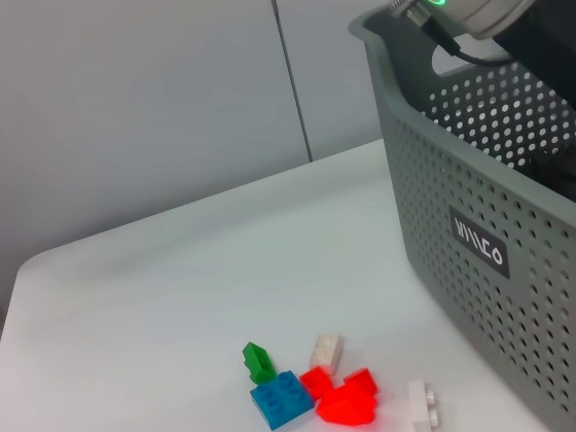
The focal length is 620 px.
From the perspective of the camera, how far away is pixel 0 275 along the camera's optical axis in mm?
714

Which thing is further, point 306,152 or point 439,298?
point 306,152

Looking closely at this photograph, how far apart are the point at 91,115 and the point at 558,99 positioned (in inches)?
17.77

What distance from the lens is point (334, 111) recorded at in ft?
2.379

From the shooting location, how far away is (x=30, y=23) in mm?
605

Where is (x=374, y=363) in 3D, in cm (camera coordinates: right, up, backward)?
(5.9, -10.0, -42.2)

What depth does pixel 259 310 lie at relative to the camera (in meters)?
0.505

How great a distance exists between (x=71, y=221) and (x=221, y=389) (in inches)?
13.89

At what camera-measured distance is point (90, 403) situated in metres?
0.459

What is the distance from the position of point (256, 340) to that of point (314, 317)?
48mm

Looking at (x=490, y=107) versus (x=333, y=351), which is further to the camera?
(x=490, y=107)

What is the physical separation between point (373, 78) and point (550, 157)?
184 mm

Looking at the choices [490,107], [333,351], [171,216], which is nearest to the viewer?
[333,351]

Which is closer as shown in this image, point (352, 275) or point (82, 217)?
point (352, 275)

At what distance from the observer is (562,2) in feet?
1.042

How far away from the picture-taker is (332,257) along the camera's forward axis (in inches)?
21.34

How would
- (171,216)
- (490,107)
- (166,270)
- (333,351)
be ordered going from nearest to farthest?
(333,351), (490,107), (166,270), (171,216)

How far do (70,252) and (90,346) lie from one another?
0.594 feet

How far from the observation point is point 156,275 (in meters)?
0.589

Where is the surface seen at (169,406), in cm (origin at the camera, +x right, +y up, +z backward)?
(-8.3, -13.3, -43.6)

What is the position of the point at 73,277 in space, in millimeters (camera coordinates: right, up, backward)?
(-215, -62, -627)

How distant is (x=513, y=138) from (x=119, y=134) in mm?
401

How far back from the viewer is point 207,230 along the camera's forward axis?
638 millimetres
